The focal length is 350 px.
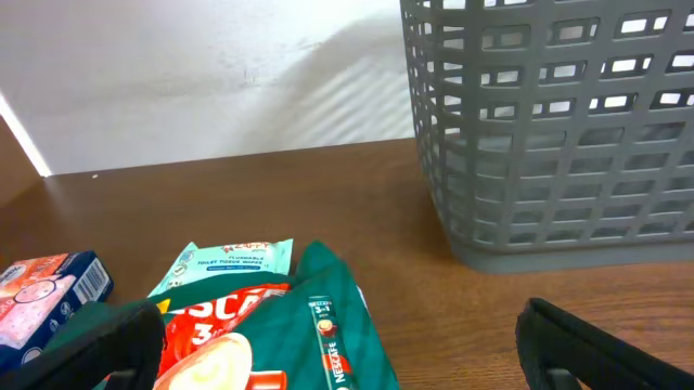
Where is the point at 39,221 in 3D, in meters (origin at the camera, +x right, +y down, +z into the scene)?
(-0.445, 0.037, 0.502)

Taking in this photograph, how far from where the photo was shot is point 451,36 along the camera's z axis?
21.9cm

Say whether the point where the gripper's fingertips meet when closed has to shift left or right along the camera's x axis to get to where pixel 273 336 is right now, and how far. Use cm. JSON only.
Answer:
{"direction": "left", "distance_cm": 4.3}

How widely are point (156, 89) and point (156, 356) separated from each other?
1.920 ft

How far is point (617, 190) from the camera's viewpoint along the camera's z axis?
259 mm

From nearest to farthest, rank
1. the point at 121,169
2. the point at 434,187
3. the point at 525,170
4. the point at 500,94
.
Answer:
1. the point at 500,94
2. the point at 525,170
3. the point at 434,187
4. the point at 121,169

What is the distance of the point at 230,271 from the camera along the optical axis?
12.21 inches

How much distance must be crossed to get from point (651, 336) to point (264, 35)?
1.862 feet

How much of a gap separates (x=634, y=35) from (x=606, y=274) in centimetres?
21.7

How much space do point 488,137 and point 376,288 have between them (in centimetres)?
16.8

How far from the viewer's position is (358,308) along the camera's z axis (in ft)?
0.751

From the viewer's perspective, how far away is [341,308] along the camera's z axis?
8.94 inches

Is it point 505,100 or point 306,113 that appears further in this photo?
point 306,113

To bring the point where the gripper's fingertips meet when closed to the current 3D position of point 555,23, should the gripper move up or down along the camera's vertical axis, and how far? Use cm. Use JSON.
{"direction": "up", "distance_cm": 12.8}

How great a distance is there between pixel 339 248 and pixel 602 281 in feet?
0.810

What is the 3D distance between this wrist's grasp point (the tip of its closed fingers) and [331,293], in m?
0.147

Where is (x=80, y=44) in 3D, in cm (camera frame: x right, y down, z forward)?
(-40.9, -23.0, 53.2)

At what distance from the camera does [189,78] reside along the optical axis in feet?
1.846

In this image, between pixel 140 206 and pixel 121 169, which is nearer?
pixel 140 206

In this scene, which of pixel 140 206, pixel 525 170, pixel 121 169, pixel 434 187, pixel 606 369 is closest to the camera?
pixel 606 369

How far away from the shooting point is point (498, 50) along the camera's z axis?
0.656 ft

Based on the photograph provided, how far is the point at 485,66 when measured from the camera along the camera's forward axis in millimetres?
209

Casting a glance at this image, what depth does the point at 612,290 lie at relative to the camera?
0.300 meters

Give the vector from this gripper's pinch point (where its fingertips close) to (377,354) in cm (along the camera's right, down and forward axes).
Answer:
(1.8, 5.7, 10.6)

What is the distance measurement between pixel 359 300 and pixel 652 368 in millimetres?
184

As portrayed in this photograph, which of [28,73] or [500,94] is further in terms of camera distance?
[28,73]

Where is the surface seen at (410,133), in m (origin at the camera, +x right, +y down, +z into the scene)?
(0.109, -0.109, 0.621)
